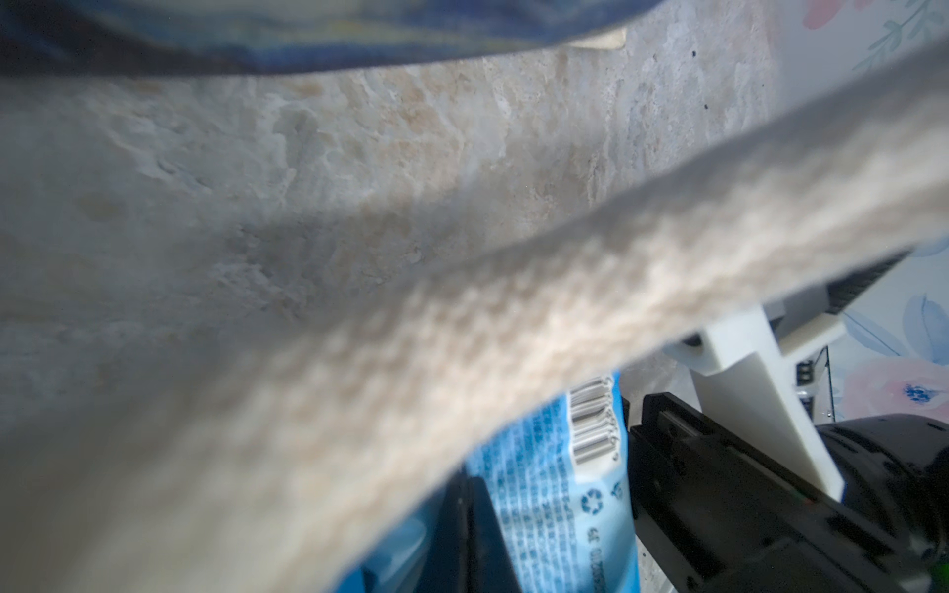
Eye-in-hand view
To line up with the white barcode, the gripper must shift right.
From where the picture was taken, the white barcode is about 10.6 cm away.
